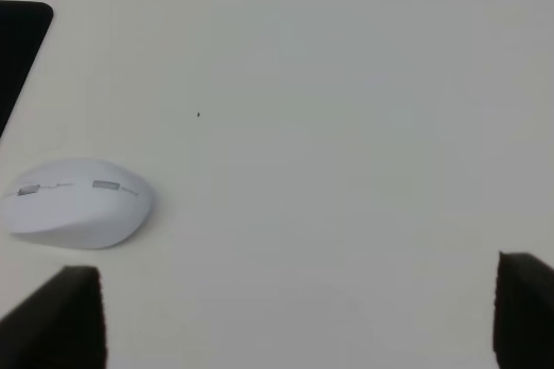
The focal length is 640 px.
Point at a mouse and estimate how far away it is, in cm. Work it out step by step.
Location: (78, 204)
Opposite edges: (4, 196), (151, 210)
Span in pixels = √((151 - 4)² + (210 - 196)²) = 148 px
True span ≈ 9.0 cm
Depth = focal length × true span / span in pixels = 640 × 9.0 / 148 = 38.9 cm
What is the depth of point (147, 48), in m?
0.556
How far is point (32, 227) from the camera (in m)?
0.384
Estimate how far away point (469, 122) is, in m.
0.494
